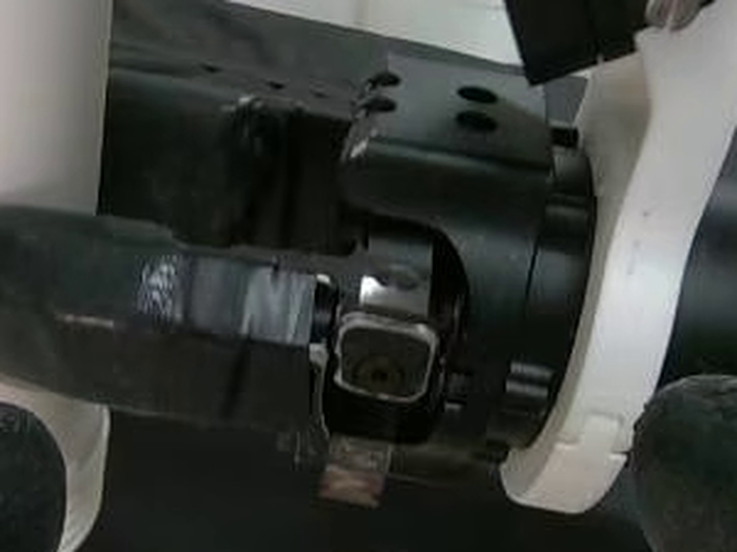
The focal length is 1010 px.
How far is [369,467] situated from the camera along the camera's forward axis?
0.14 metres

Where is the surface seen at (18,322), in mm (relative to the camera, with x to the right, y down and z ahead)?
(-44, 6, 121)

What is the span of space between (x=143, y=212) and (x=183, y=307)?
33 millimetres

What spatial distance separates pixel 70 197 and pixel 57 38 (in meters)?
0.02

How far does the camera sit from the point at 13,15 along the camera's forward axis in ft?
0.39

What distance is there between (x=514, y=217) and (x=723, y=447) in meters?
0.05

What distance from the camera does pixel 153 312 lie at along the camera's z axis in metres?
0.12

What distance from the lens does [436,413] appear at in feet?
0.43

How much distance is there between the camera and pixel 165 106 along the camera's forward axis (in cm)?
14.5

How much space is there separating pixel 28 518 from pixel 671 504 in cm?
5.9

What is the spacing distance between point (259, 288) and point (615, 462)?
52 millimetres

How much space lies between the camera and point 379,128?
133 mm

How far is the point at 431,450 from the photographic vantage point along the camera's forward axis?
0.444 feet

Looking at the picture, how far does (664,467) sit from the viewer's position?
97 mm

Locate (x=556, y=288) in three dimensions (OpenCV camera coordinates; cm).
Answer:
(2.3, 0.2, 12.9)

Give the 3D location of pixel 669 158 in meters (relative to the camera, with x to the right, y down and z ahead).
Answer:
(0.035, -0.014, 0.124)

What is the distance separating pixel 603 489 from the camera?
5.31 inches

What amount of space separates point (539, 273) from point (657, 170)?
1.8 cm
